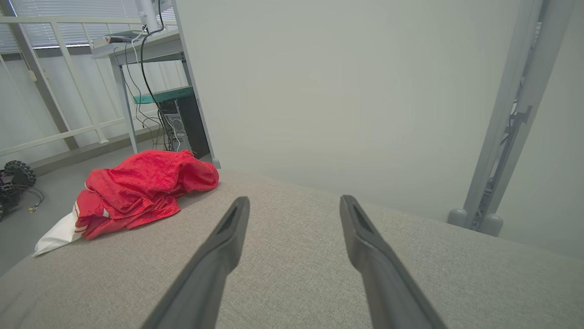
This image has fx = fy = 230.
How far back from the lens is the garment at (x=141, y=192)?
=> 39.4 centimetres
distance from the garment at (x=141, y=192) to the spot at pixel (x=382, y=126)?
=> 57.1 centimetres
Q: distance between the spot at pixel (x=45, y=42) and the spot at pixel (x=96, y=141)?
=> 78.4 centimetres
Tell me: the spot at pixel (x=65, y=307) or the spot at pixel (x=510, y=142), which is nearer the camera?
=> The spot at pixel (x=65, y=307)
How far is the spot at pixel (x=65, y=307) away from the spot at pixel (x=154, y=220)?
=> 16.4 centimetres
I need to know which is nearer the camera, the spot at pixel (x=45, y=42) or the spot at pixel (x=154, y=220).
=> The spot at pixel (x=154, y=220)
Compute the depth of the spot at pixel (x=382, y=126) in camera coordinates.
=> 59.6 centimetres
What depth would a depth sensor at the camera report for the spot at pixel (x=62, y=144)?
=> 179.2 centimetres
